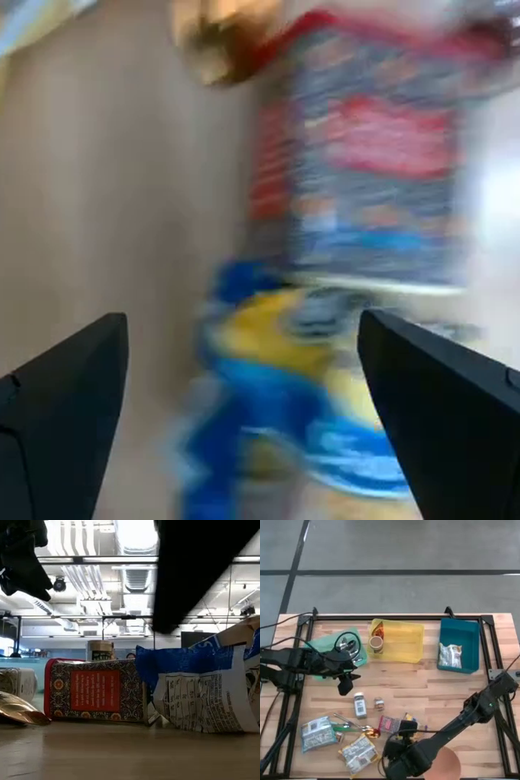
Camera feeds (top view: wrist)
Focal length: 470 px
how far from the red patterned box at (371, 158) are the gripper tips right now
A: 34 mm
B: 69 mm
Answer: B
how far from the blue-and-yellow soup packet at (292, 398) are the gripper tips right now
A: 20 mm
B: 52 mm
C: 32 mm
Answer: C
